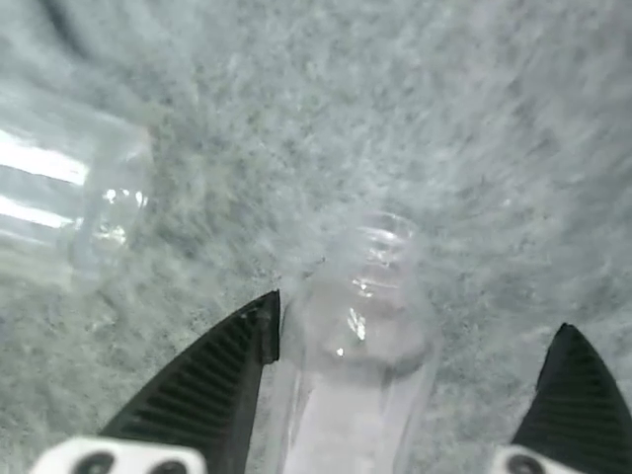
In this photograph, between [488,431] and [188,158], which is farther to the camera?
[488,431]

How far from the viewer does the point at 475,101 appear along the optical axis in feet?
0.373

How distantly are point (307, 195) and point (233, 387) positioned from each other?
0.055 m

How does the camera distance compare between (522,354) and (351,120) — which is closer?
(351,120)

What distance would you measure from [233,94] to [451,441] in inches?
5.56

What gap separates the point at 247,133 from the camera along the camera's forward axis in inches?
4.65

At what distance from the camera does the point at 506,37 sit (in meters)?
0.108

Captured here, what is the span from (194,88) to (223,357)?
6.7 cm

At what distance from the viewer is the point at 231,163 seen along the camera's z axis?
12.1cm

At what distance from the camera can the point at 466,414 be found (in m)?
0.159

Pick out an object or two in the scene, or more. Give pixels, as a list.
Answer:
- clear bottle (359, 386)

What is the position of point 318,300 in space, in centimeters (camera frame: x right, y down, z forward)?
(-0.2, 1.8, 12.9)

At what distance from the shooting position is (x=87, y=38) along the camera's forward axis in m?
0.109

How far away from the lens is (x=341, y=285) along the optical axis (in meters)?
0.127

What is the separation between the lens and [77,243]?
5.22 inches

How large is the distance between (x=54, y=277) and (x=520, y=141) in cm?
14.1

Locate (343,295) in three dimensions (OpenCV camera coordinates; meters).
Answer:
(0.005, 0.017, 0.127)

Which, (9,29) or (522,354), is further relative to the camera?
(522,354)
